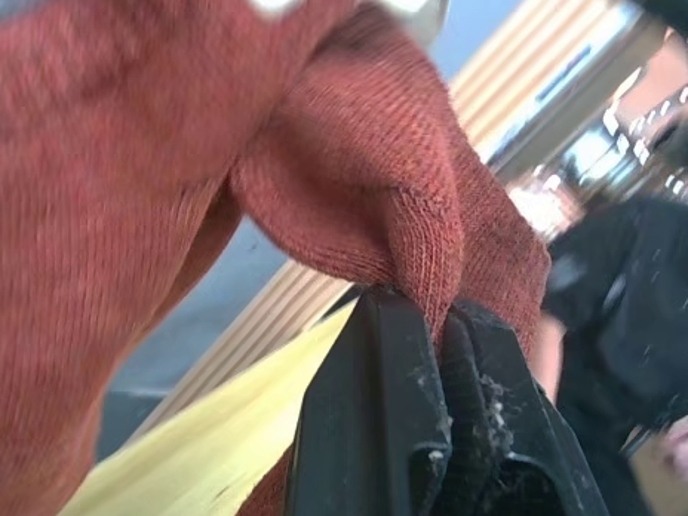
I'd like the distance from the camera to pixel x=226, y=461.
273 mm.

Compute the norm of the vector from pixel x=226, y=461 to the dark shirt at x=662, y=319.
900 mm.

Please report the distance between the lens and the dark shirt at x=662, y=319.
953 mm.

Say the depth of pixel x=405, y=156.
92 mm.

